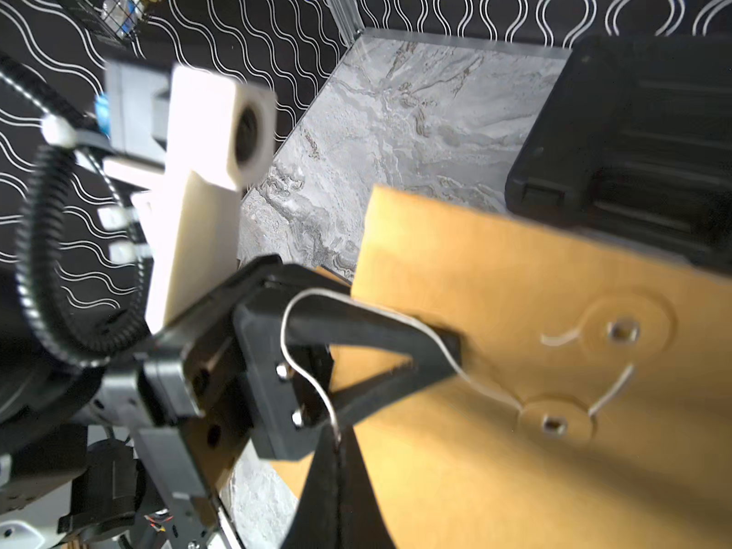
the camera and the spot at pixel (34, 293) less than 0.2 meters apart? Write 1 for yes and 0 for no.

1

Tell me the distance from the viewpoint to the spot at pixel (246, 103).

Approx. 0.093 meters

